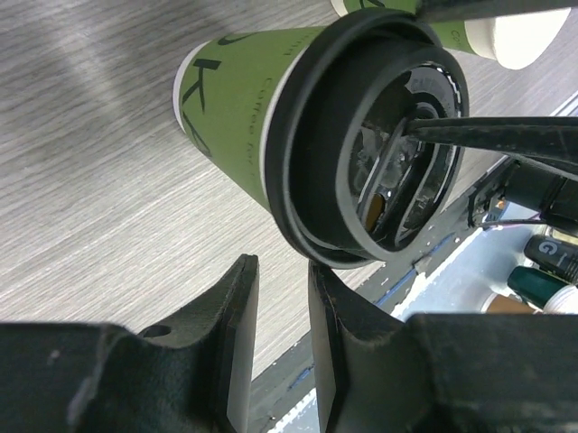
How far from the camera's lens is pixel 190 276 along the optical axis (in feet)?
0.789

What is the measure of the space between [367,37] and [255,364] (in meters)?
0.308

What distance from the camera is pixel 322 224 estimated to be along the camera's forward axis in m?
0.107

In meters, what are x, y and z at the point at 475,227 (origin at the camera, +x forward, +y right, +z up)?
(0.542, 0.285, -0.014)

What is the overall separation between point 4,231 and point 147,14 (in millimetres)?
118

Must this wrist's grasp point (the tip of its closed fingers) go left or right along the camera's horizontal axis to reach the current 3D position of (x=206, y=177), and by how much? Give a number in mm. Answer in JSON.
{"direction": "left", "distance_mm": 47}

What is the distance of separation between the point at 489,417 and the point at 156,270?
0.713 feet

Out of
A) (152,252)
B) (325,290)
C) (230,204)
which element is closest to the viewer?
(325,290)

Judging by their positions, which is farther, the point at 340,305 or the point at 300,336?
the point at 300,336

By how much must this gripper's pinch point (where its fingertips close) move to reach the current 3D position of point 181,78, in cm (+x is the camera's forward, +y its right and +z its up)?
(2.2, -5.0, 8.7)

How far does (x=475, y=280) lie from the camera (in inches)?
27.35

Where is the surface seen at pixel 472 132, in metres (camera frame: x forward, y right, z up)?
(0.096, 0.050, 0.023)

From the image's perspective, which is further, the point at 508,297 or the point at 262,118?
the point at 508,297

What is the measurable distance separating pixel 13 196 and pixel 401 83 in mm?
167

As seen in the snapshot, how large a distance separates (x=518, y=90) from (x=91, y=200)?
19.99 inches

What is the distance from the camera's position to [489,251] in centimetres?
66.5

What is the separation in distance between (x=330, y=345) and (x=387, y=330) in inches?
0.49

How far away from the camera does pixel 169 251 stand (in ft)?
0.725

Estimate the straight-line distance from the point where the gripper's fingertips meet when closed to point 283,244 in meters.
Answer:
0.139

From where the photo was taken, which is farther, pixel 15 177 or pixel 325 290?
pixel 15 177

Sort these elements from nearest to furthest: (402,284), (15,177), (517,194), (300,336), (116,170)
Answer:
(15,177)
(116,170)
(300,336)
(402,284)
(517,194)

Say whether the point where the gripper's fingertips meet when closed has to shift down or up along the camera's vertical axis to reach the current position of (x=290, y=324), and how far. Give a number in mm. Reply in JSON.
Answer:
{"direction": "down", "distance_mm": 85}

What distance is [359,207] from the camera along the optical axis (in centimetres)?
10.6

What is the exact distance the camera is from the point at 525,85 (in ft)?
1.507

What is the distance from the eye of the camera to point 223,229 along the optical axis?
0.791 feet

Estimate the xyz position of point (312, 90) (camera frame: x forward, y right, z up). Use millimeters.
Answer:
(98, 6, 35)

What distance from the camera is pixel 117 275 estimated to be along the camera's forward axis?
0.675 feet
